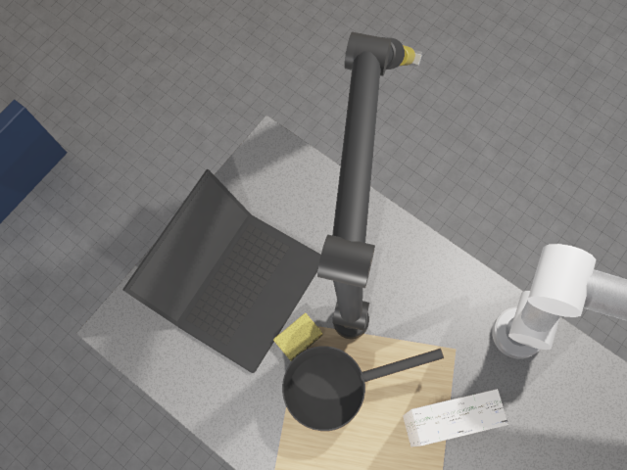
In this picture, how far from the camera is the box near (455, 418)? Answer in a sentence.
It's 4.0 feet away.

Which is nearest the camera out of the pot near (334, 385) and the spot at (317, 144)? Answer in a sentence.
The pot near (334, 385) is the nearer one.

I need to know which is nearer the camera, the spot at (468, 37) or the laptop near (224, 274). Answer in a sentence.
Pretty sure it's the laptop near (224, 274).

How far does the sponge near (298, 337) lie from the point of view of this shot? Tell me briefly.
Depth: 4.8 feet.

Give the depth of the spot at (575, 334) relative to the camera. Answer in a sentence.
That's 4.8 feet.

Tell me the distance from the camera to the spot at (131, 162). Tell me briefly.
Roughly 8.7 feet from the viewpoint.

